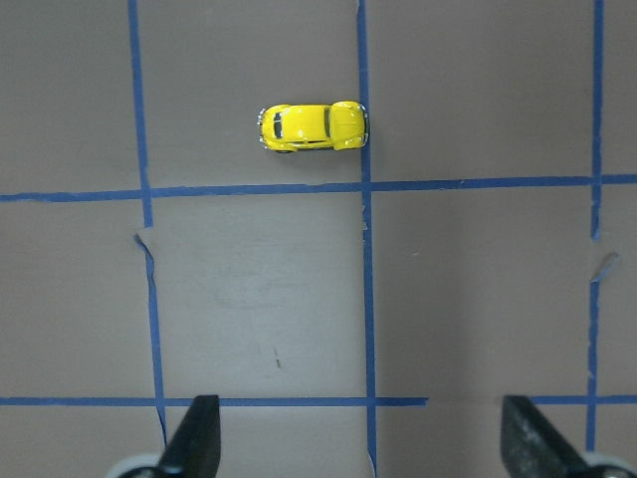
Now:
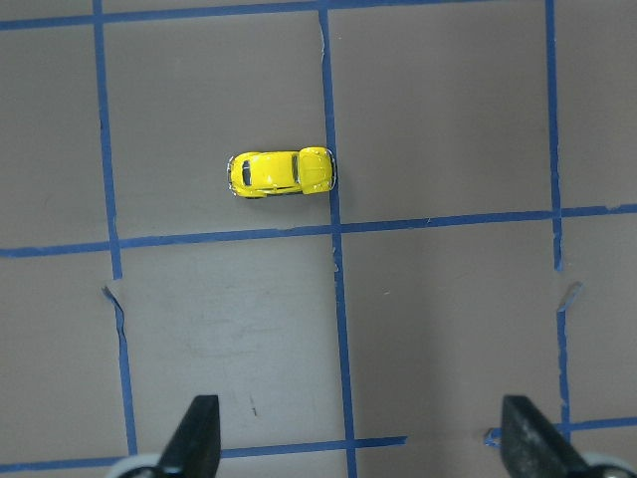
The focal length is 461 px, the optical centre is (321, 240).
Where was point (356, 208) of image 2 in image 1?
[388, 166]
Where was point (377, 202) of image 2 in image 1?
[410, 161]
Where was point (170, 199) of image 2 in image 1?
[202, 150]
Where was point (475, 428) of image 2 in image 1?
[497, 394]
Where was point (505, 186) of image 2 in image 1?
[544, 149]
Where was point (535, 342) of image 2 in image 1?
[566, 311]
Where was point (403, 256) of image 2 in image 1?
[434, 217]
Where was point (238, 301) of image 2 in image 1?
[265, 255]
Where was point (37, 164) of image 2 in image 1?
[73, 111]
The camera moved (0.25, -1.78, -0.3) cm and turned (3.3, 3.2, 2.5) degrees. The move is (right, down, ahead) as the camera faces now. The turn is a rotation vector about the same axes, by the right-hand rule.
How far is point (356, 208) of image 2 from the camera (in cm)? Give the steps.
In image 1: (388, 166)
Lens distortion: small
Without the rotation = (388, 166) rotated by (-3.3, -3.2, -2.5) degrees = (359, 191)
Disparity in y = 191 − 208 = -17 px
Pixels from centre = 191 − 240 = -49 px
Depth = (focal length × move down − pixels from centre × move ahead) / disparity = (461 × (-1.78) − (-49) × (-0.3)) / (-17) = (-820.58 − 14.7) / (-17) = -835.28 / (-17) = 49.1 cm
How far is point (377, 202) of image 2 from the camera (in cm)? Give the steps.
In image 1: (410, 161)
Lens distortion: small
Without the rotation = (410, 161) rotated by (-3.3, -3.2, -2.5) degrees = (380, 185)
Disparity in y = 185 − 202 = -17 px
Pixels from centre = 185 − 240 = -55 px
Depth = (focal length × move down − pixels from centre × move ahead) / disparity = (461 × (-1.78) − (-55) × (-0.3)) / (-17) = (-820.58 − 16.5) / (-17) = -837.08 / (-17) = 49.2 cm
